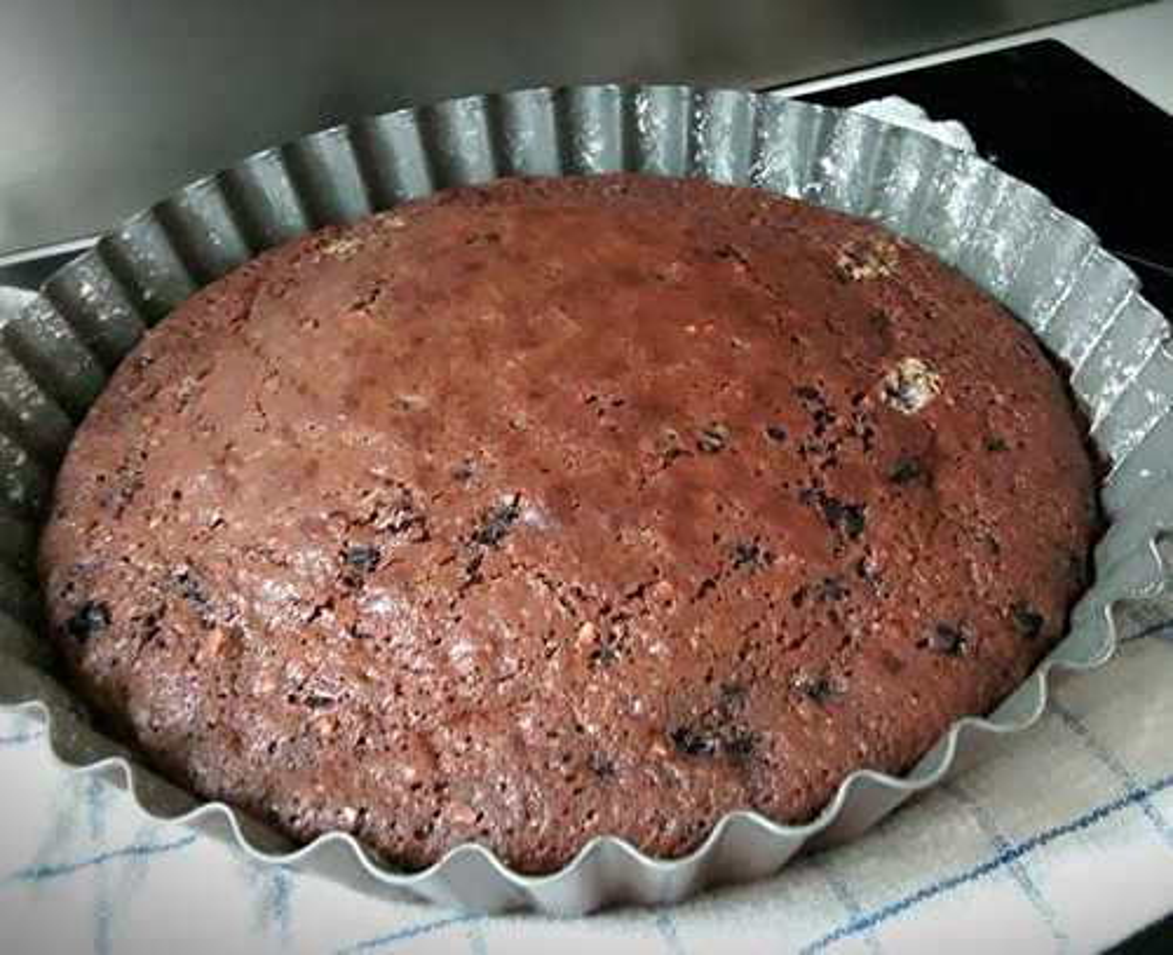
Q: Work out whether the chocolate cake at (566, 524) or the spot at (292, 195) is the more distant one.
A: spot at (292, 195)
Q: How far does the camera sit from the spot at (66, 618), in cm? Just the number.
A: 46.7
Q: For the log: distance between the spot at (292, 195) and the chocolate cake at (566, 524), in cm? Just the number.
A: 18.1
Q: Along the viewing direction, how far away is the spot at (296, 585), in cm? Just the number.
A: 44.3
Q: Depth of the spot at (747, 646) from the viewer, in cm? Just the number.
A: 43.1
Q: Please compute the straight-line distance between the spot at (66, 618) and the spot at (747, 646). Use cm. Just the number.
A: 16.6
